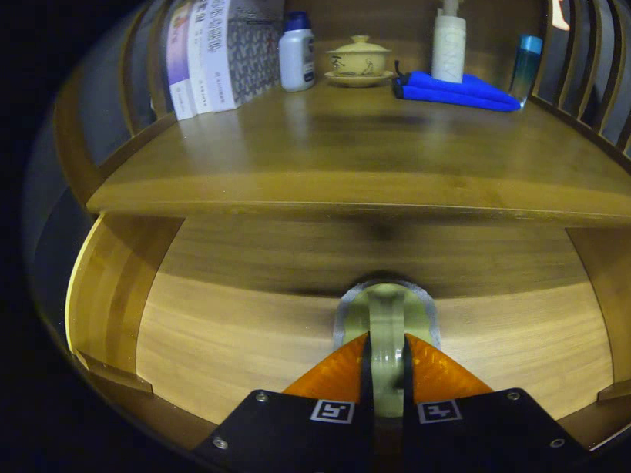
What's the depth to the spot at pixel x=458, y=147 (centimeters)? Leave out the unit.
14
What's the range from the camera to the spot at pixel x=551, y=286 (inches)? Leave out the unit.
6
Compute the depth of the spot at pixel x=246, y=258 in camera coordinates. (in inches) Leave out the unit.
9
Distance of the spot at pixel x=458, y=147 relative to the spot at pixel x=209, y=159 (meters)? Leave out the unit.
0.17
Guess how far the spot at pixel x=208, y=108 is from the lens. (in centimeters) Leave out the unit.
26
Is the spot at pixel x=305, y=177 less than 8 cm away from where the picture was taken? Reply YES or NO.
NO
